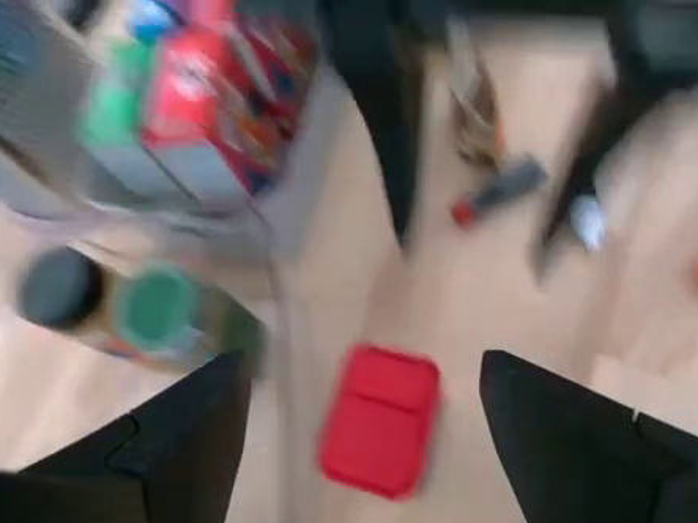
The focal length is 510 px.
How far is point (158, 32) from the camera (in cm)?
29.7
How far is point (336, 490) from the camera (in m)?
0.307
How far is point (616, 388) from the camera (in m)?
0.291
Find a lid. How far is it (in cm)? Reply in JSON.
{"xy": [60, 290], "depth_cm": 26.1}
